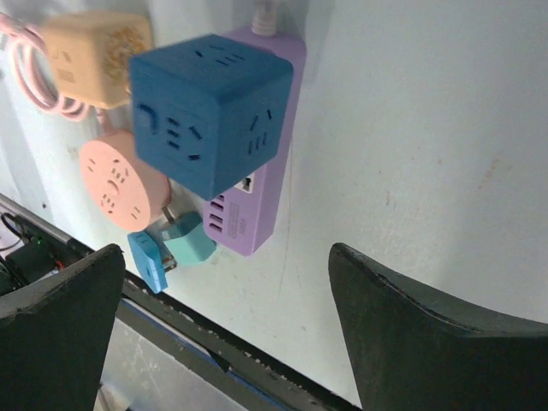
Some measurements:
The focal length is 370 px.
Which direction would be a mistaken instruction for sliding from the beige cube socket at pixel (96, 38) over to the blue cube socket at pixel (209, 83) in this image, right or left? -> left
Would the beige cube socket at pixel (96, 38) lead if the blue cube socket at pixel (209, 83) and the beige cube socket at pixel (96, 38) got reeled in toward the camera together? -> no
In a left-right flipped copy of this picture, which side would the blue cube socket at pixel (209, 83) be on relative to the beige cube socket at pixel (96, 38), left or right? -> left
